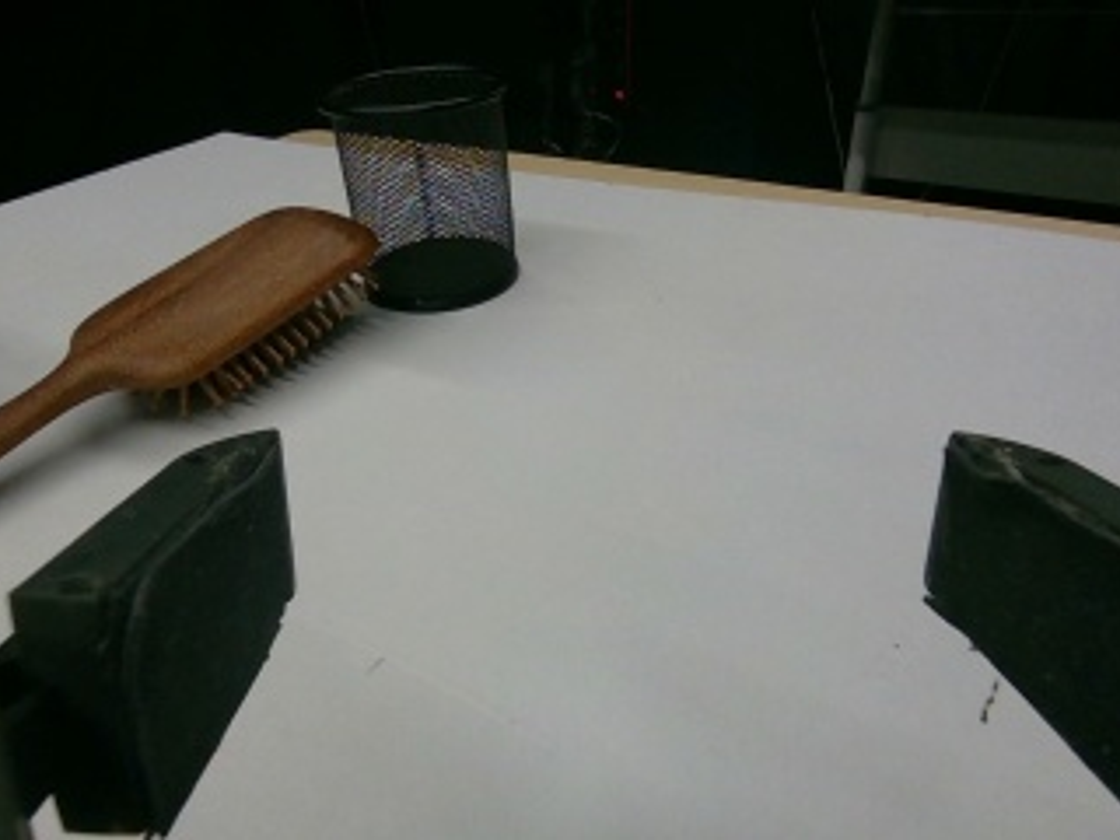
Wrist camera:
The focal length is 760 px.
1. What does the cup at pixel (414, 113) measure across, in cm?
I'd say 7.6 cm.
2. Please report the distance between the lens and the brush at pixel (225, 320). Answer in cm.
Roughly 30.1 cm from the viewpoint.
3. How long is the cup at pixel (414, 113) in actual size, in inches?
That's around 4.9 in.
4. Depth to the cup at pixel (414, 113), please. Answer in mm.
The cup at pixel (414, 113) sits about 319 mm away.
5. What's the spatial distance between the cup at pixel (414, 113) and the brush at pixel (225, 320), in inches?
They're about 4.6 in apart.
